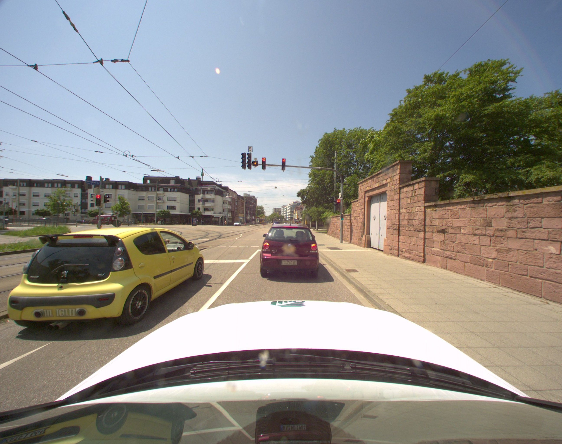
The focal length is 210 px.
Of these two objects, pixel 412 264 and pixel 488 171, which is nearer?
pixel 412 264

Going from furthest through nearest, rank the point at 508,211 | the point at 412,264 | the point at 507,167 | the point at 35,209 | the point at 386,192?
the point at 35,209 → the point at 507,167 → the point at 386,192 → the point at 412,264 → the point at 508,211

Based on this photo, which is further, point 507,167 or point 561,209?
point 507,167

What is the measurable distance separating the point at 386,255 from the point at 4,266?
13.5 meters

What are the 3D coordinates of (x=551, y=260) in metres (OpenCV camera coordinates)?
(4.61, 0.67, 3.64)

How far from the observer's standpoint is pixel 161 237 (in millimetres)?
4140

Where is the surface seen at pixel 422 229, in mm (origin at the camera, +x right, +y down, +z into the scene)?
(4582, 289, 7008)

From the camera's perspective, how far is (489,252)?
4744 millimetres

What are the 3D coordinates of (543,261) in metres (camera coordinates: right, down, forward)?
(4.60, 0.72, 3.74)

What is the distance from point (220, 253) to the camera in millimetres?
9782

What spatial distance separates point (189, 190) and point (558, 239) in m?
78.2

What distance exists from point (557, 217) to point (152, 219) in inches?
3053

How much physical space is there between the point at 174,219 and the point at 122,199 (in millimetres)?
17173

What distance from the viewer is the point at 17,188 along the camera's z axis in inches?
2432

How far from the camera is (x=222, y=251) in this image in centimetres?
1052

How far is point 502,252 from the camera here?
447 cm

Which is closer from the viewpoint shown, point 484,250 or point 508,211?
point 508,211

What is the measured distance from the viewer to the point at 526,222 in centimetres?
402

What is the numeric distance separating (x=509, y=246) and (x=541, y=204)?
0.99 m

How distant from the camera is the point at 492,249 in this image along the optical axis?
4.69 m

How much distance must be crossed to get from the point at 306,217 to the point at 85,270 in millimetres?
50363

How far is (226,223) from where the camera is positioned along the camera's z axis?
224 ft

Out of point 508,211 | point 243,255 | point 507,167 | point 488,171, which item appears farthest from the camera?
point 488,171
